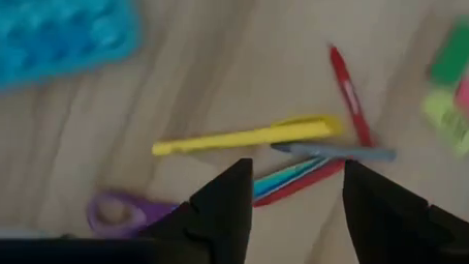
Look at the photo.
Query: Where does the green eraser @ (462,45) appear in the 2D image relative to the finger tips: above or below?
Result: Above.
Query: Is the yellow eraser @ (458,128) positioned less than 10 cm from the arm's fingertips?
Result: No.
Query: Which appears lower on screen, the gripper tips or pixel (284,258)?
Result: Pixel (284,258).
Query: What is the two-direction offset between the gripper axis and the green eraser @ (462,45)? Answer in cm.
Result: Right: 12.3 cm, up: 2.6 cm.
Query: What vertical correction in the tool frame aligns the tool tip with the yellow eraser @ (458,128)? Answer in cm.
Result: Down: 3.4 cm.
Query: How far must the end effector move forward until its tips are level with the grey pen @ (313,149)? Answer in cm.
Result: 12.1 cm.
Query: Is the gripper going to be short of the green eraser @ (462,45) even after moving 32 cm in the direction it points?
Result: No.
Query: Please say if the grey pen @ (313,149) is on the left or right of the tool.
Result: Right.
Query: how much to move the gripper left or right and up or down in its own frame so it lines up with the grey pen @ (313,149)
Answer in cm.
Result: Right: 1.8 cm, down: 4.5 cm.
